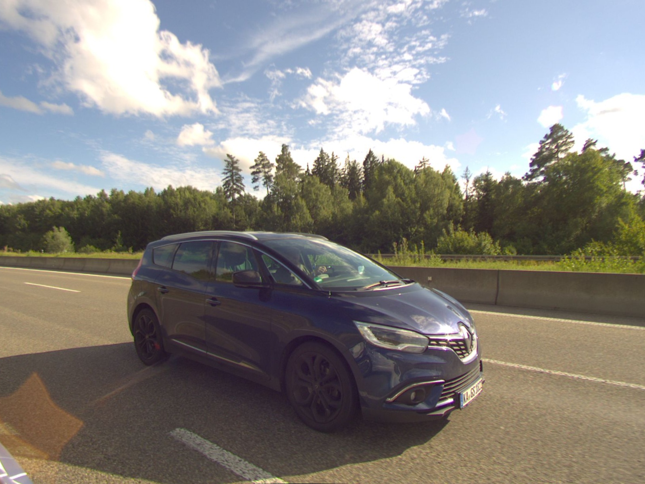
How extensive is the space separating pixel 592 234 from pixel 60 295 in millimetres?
53820

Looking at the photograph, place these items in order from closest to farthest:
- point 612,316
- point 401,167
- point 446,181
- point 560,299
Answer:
1. point 612,316
2. point 560,299
3. point 446,181
4. point 401,167

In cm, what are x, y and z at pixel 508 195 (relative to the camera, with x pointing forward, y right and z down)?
(5555, 2504, -608)

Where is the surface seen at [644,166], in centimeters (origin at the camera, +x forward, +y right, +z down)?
(6394, 4923, -1126)

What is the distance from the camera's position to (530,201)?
54018 millimetres

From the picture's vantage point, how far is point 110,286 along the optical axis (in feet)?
49.0

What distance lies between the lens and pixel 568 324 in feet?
23.5

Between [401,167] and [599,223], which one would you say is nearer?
[599,223]

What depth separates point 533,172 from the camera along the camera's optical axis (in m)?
60.0

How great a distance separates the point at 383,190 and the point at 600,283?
59.7m

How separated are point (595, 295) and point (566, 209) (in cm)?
4908

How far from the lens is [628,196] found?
48114 millimetres

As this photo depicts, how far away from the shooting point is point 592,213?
48719mm

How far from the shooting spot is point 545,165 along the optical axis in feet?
187

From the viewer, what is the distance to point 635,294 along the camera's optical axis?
8.19 m

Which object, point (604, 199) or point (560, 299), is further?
point (604, 199)

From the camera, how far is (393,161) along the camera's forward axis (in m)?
68.9

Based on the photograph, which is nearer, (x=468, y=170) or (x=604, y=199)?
(x=604, y=199)

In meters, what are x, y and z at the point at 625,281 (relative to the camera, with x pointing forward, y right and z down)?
(8.30, 6.03, 0.77)

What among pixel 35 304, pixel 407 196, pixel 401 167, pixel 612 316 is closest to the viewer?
pixel 612 316

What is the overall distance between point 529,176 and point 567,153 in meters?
8.02

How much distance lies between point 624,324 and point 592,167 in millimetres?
50760

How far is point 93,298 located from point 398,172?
198ft
